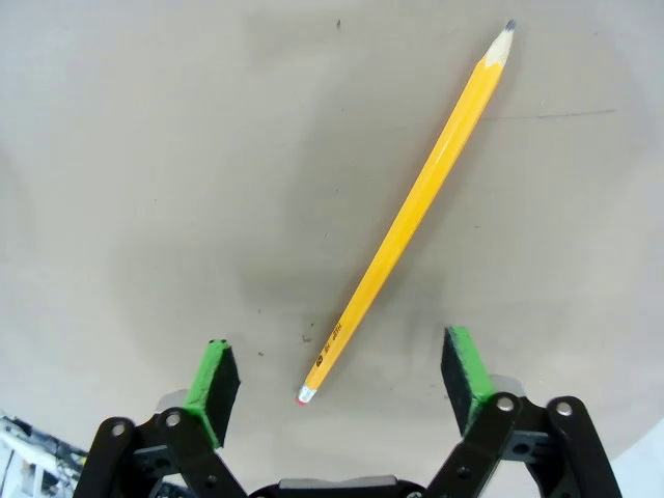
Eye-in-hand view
[request] Could you estimate how far the pencil located at (415, 202) is from the camera?
a: 6 centimetres
b: 11 centimetres
[reply] b
[request] Quick check: how far is the pencil located at (415, 202) from pixel (400, 366)?
a: 14 centimetres
b: 9 centimetres
c: 4 centimetres
d: 6 centimetres
[reply] b
[request] Give me the depth of pixel (371, 413).
a: 80 centimetres
b: 20 centimetres
c: 40 centimetres
[reply] b
[request] Does pixel (382, 299) fall at a range of less than 27 centimetres from the camera?
a: No
b: Yes
[reply] b
[request] Pixel (572, 229) — depth?
a: 18 centimetres
b: 12 centimetres
[reply] b
